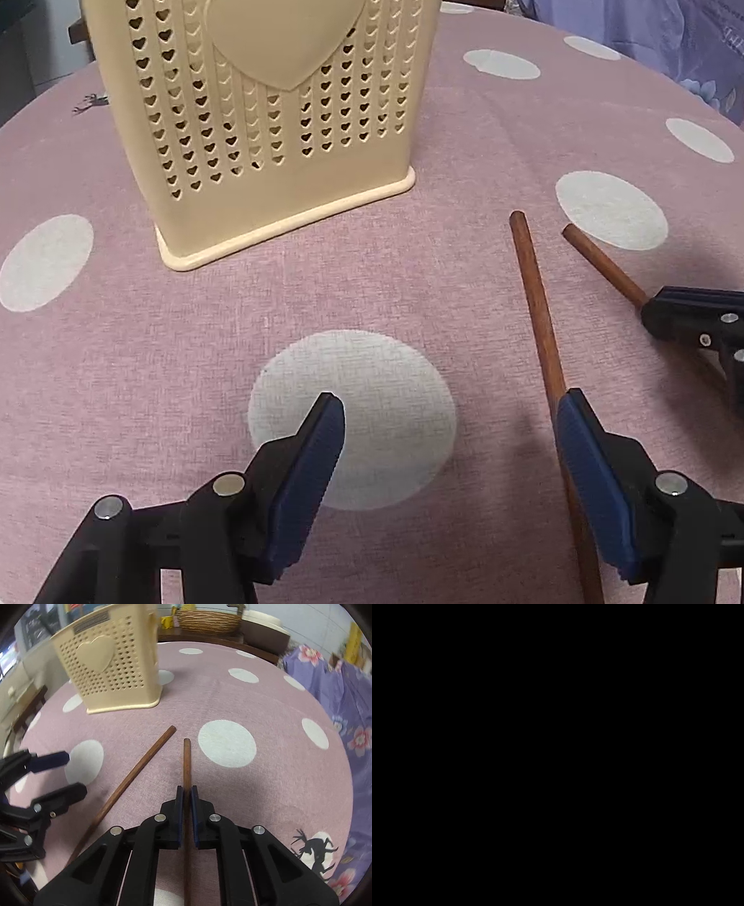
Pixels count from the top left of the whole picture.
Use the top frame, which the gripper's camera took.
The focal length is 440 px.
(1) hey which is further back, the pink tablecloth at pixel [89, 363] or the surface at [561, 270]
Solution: the surface at [561, 270]
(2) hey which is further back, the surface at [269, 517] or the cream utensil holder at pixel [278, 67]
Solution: the cream utensil holder at pixel [278, 67]
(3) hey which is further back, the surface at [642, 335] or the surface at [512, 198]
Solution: the surface at [512, 198]
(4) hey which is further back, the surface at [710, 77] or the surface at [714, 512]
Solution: the surface at [710, 77]
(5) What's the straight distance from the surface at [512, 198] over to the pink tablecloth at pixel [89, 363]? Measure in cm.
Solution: 21.6 cm
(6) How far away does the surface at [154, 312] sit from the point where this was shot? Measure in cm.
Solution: About 17.2 cm from the camera.
